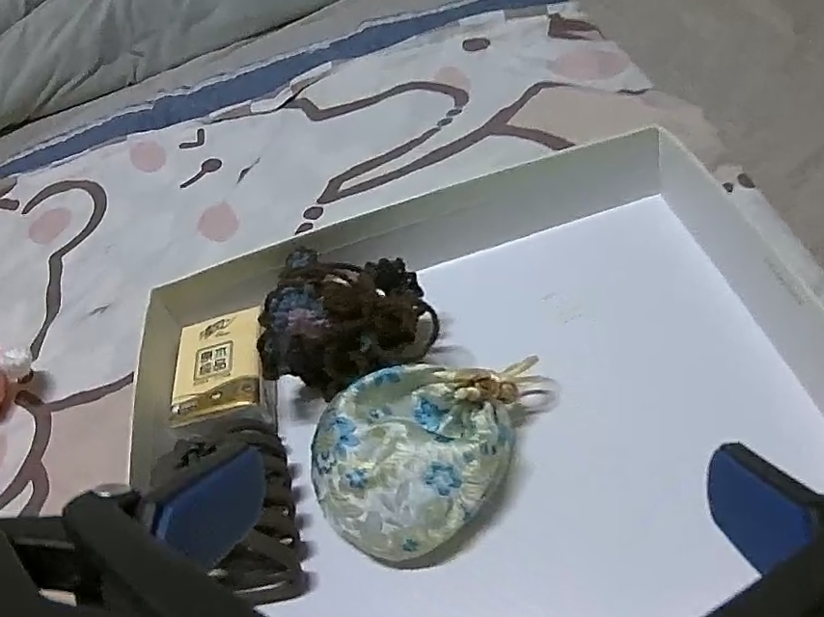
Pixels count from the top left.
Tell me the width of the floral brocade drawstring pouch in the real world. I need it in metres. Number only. 0.089
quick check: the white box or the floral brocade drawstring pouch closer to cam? floral brocade drawstring pouch
